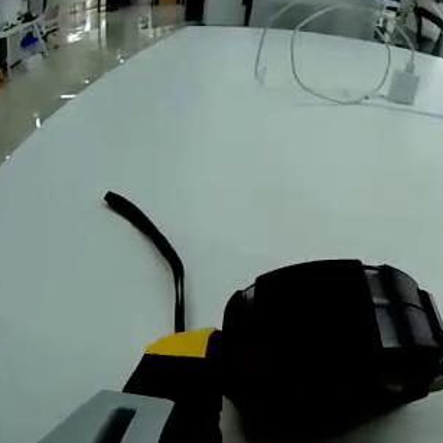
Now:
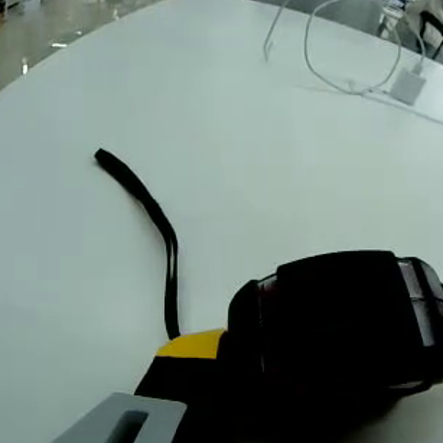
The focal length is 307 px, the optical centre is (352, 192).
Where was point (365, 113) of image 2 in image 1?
[363, 119]
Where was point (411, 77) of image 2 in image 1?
[406, 76]
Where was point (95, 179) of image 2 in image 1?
[106, 220]
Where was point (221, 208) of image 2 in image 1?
[223, 233]
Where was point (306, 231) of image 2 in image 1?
[306, 244]
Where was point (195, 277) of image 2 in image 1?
[201, 299]
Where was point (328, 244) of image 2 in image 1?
[328, 254]
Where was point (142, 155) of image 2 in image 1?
[147, 193]
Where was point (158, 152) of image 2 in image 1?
[161, 188]
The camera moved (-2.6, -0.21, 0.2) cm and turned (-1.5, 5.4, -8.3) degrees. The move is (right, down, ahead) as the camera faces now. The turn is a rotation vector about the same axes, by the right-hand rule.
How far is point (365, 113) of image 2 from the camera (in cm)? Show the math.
Match in image 1: (363, 119)
Lens distortion: small
Corrected for the turn = (363, 119) rotated by (1.5, -5.4, 8.3) degrees = (345, 111)
Parallax in x = 345 - 365 = -20 px
Pixels from centre = 345 - 352 = -7 px
Depth = (focal length * move right - pixels from centre * move ahead) / parallax = (307 * (-2.6) - (-7) * 0.2) / (-20) = (-798.2 - (-1.4)) / (-20) = -796.8 / (-20) = 39.8 cm
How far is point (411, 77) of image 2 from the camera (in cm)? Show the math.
Match in image 1: (406, 76)
Lens distortion: too large to triangulate
Depth ≈ 47.0 cm
